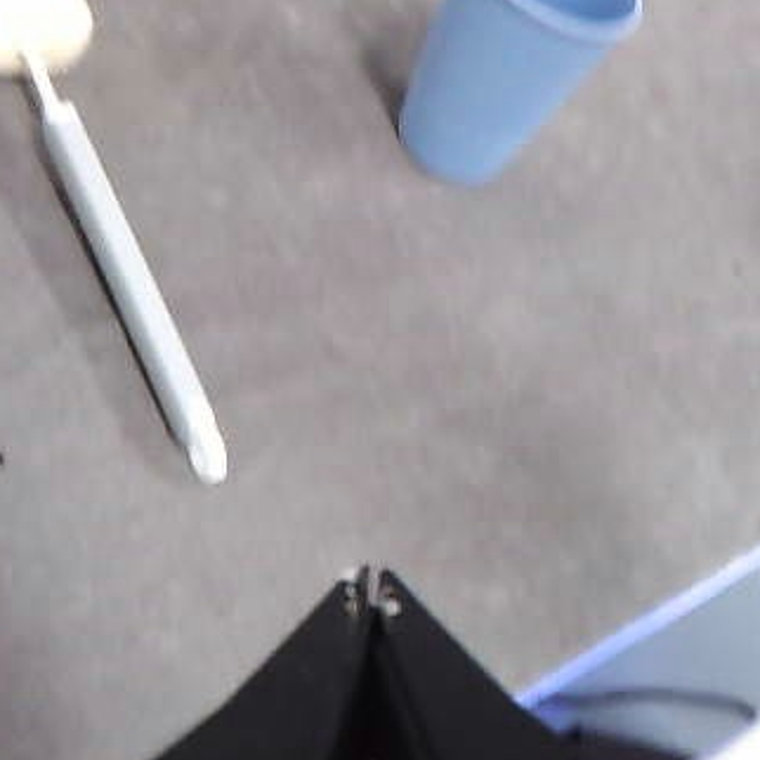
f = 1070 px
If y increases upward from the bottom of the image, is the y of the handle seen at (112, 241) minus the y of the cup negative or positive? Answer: negative
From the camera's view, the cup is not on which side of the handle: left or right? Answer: left
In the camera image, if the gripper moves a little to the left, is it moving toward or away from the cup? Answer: away from
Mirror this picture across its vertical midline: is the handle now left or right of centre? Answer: right
